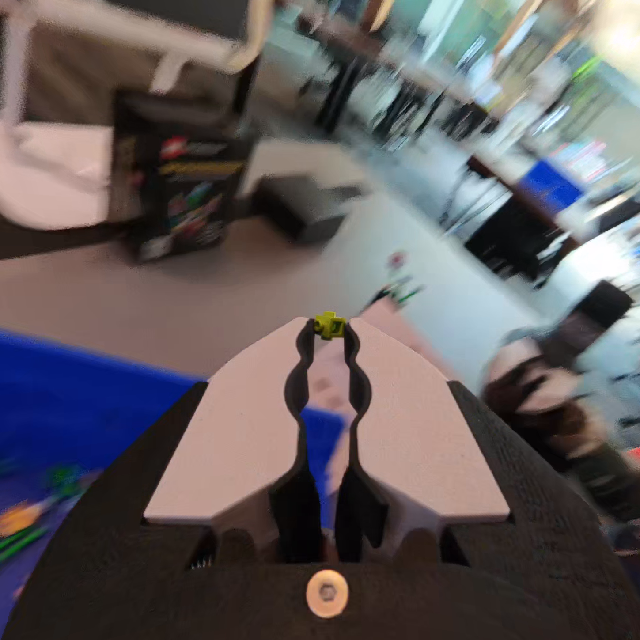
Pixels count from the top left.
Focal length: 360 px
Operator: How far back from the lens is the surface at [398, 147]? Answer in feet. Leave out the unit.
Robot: 13.9
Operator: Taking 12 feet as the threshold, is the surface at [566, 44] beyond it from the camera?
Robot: Yep.
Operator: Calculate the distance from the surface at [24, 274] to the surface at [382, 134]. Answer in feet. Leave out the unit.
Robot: 15.0
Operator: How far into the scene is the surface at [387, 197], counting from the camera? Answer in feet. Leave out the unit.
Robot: 2.9
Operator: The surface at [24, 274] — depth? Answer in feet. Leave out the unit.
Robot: 1.0
